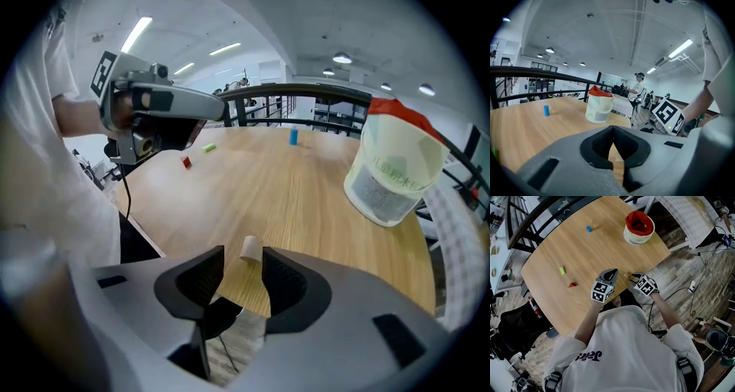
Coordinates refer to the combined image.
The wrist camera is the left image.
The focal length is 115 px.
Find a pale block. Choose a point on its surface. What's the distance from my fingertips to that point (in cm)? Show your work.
Where the fingertips would meet: pixel (235, 246), depth ≈ 10.7 cm
Pale block: pixel (249, 248), depth ≈ 16.3 cm
Ahead = object depth − fingertip depth = 16.3 − 10.7 = 5.6 cm
Right of the fingertips ≈ 1.8 cm
Down from the fingertips ≈ 3.1 cm
Total distance = √(ahead² + right² + down²) = √(5.6² + 1.8² + 3.1²) = 6.6 cm
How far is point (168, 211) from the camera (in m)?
0.266
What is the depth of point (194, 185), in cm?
33.1
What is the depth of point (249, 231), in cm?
20.3
